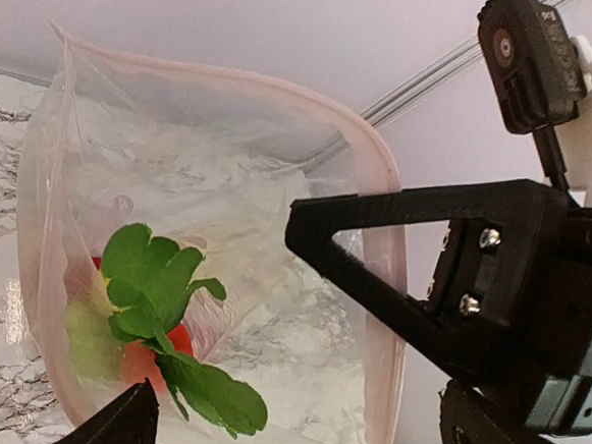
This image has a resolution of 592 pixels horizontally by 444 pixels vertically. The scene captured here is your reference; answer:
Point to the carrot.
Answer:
(152,357)

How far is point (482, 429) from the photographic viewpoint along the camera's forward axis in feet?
0.216

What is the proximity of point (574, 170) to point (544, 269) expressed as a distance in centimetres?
4.2

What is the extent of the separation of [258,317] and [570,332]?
1.455ft

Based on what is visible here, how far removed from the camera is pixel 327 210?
0.358 ft

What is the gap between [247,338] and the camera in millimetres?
445

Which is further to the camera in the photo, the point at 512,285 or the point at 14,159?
the point at 14,159

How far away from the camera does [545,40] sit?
0.081 m

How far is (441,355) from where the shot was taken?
0.092 m

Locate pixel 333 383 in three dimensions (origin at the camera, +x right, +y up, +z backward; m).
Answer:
(0.062, -0.264, -0.519)

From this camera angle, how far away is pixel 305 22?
45.6 cm

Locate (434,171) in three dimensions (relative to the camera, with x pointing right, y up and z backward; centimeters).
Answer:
(25.8, 9.4, -60.2)

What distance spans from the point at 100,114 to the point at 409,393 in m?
0.691

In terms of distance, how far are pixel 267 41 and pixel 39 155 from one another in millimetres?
357

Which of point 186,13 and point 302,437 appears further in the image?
point 302,437

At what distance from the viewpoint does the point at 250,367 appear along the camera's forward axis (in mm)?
425

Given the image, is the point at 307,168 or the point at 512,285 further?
the point at 307,168

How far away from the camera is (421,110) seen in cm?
63.1

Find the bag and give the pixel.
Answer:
(268,179)
